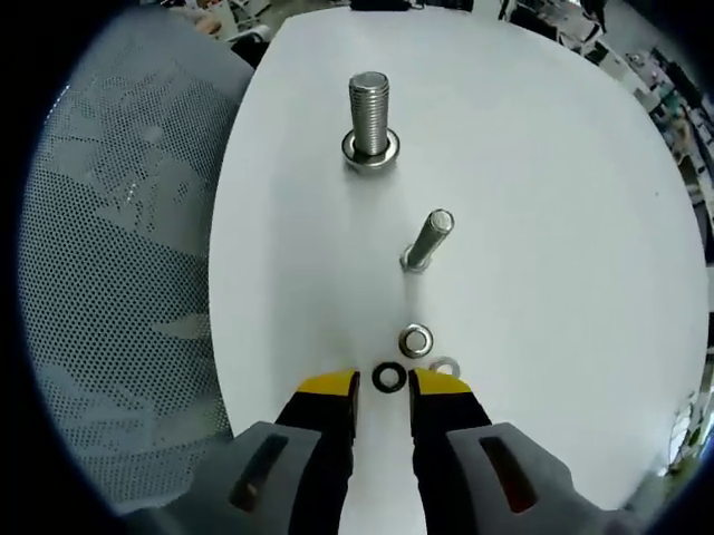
Between the large threaded stud seen at (368, 120) and the white table seen at (536, 190), the one that lies farther from the camera is the white table.
The z-distance from the camera to the pale washer seen at (444, 366) is 13.0 centimetres.
The vector from the point at (387, 213) to the smaller bolt seen at (426, 240) has a length of 6.0 centimetres.
From the lens, the silver nut seen at (415, 340) is about 13.3 centimetres away.
Between the point at (460, 266) and the smaller bolt seen at (426, 240), the one more in the foreground is the smaller bolt seen at (426, 240).
